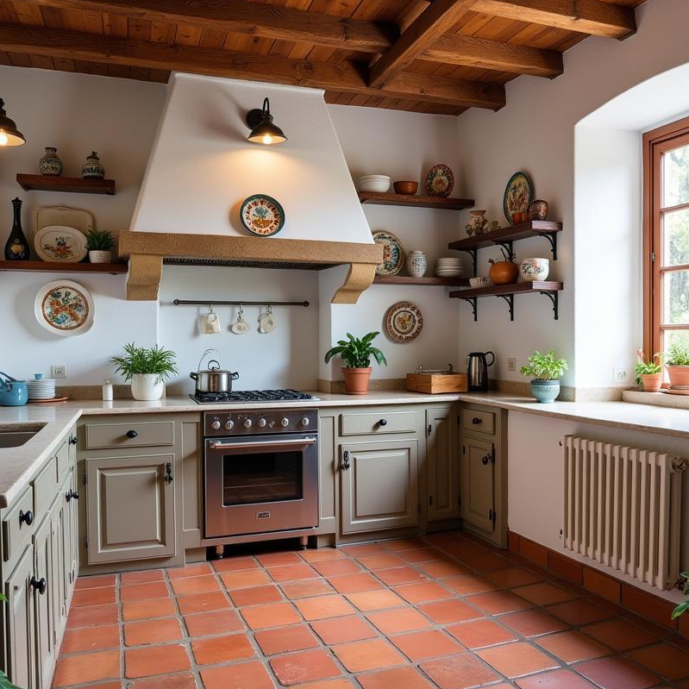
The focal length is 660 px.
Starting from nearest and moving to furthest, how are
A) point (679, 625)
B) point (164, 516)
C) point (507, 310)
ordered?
point (679, 625)
point (164, 516)
point (507, 310)

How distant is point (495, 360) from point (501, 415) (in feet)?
2.19

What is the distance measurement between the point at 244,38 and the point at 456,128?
5.78ft

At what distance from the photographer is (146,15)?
9.52 ft

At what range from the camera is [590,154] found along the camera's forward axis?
346 cm

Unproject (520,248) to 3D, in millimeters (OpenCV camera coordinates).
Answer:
(1059, -577, 3935)

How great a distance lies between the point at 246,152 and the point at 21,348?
168cm

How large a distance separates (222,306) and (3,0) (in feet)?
6.42

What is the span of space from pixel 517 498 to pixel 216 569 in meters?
1.61

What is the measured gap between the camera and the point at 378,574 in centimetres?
331

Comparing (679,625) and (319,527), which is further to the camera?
(319,527)

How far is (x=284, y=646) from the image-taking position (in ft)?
8.44

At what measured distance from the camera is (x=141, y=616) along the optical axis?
2.86 meters

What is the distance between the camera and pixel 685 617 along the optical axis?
8.41 feet

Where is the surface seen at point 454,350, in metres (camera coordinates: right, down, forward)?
(0.76, 0.04, 4.57)

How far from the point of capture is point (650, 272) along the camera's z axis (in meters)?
3.50

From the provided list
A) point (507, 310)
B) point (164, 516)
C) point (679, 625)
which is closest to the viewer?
point (679, 625)

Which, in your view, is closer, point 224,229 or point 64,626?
point 64,626

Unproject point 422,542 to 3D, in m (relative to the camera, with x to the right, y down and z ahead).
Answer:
(0.45, 1.12, 3.78)

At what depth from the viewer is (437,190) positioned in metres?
4.45

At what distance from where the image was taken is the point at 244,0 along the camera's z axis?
9.99 feet

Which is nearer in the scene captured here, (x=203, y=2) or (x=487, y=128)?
(x=203, y=2)

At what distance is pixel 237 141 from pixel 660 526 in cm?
281
